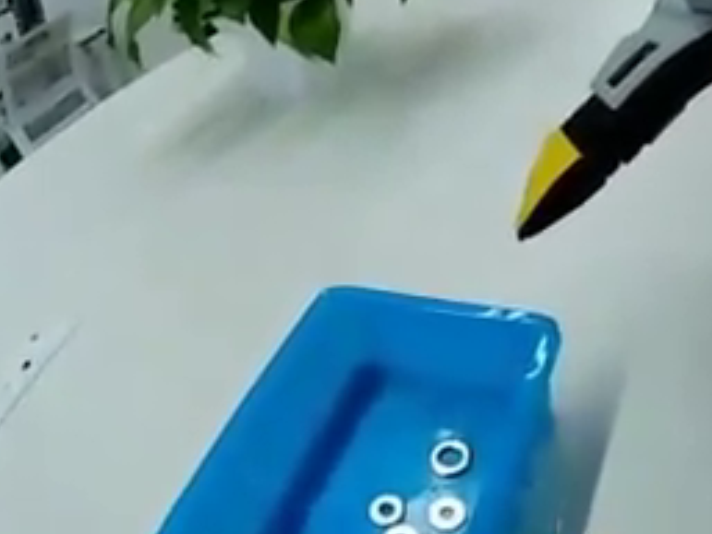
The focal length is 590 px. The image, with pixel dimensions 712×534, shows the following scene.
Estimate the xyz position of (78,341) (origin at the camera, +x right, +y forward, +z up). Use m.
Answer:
(-0.225, 0.426, -0.053)

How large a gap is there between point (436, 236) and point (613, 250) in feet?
0.401

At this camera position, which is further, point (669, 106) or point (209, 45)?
point (209, 45)

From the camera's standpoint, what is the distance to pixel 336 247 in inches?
16.72

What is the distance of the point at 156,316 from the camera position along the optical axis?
0.420m

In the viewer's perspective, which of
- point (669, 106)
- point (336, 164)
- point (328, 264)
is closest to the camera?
point (669, 106)

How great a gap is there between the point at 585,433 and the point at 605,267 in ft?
0.409

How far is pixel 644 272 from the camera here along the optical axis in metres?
0.318

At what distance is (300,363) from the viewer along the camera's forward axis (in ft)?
0.908

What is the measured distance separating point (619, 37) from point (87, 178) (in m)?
0.726

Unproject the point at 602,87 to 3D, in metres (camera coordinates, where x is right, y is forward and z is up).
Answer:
(0.099, 0.222, 0.078)

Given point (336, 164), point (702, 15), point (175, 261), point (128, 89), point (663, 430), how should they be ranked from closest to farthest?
1. point (702, 15)
2. point (663, 430)
3. point (175, 261)
4. point (336, 164)
5. point (128, 89)

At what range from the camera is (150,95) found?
974mm

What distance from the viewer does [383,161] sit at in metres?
0.515

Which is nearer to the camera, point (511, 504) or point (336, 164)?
point (511, 504)

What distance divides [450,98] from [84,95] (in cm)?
253.7

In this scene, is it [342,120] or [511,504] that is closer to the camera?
[511,504]

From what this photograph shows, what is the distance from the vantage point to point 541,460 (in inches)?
9.53

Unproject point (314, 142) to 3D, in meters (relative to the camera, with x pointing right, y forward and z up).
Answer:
(-0.046, 0.588, 0.124)

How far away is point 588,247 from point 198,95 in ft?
2.304

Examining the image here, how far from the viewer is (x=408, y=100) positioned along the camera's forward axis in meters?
0.619

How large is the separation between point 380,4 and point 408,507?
1080 mm

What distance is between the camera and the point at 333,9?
571 mm
